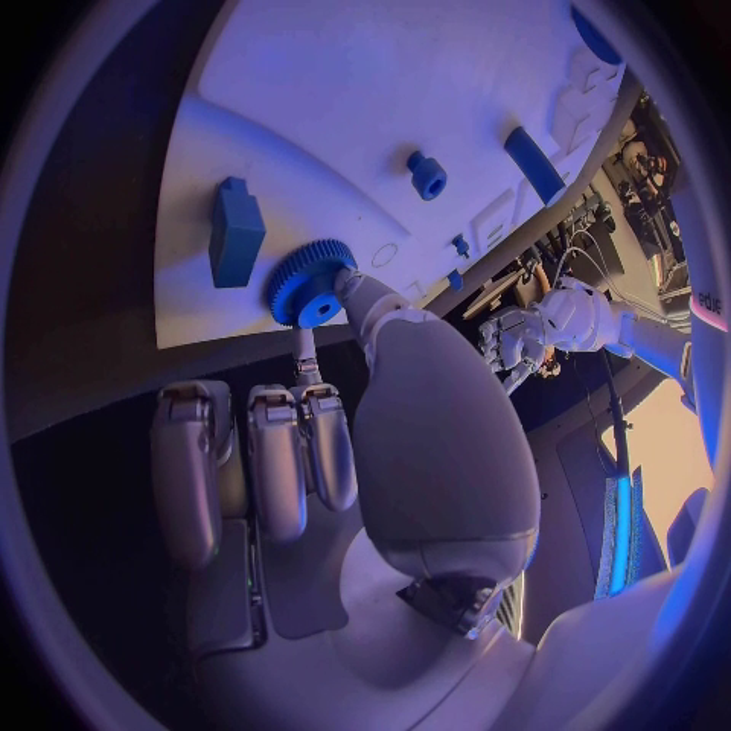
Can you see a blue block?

yes

